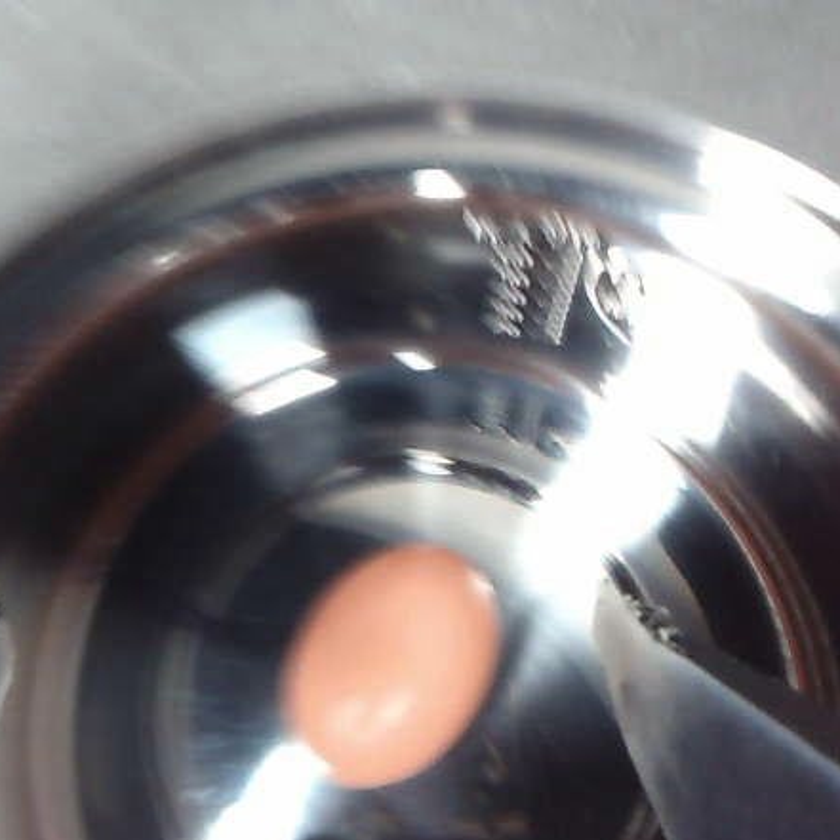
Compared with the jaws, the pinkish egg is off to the right.
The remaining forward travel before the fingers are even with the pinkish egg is 4.2 cm.
